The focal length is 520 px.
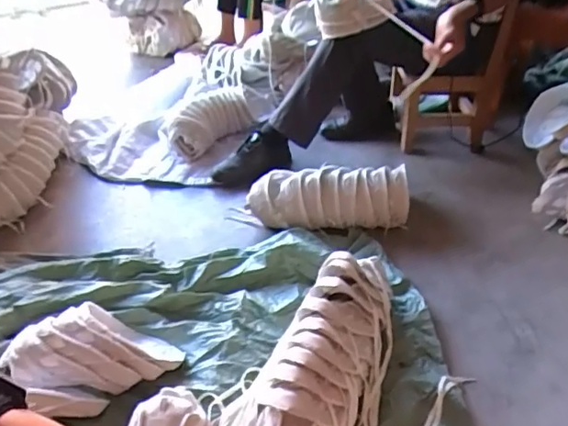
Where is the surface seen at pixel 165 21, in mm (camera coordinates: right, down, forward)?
(-428, -697, 1956)

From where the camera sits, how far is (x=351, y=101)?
5.291ft

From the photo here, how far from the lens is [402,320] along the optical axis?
3.628ft

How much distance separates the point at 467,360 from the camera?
102.7 centimetres

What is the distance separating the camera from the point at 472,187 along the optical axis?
145.1cm

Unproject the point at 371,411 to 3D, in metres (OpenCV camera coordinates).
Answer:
(0.159, 0.361, 0.940)

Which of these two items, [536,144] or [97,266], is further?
[536,144]

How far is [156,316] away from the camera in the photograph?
3.613 ft

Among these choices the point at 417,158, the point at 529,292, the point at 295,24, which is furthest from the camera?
the point at 295,24

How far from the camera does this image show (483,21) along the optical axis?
1.315 meters

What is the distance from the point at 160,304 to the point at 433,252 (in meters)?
0.655

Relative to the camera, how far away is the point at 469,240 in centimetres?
130.8

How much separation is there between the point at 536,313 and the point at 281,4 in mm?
1494

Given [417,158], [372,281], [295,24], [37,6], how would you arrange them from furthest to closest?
[37,6] > [295,24] > [417,158] > [372,281]

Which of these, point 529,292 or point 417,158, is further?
point 417,158

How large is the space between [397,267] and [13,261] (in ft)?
2.946

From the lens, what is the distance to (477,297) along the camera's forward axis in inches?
45.13

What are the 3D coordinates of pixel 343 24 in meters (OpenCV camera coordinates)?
(0.150, -0.469, 1.304)

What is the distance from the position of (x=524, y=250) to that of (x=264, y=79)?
1.050 metres

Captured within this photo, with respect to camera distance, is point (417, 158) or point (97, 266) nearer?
point (97, 266)

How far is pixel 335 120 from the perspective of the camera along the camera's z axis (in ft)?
5.478

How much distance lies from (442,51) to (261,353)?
720 millimetres

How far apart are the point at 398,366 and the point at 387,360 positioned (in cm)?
2.5
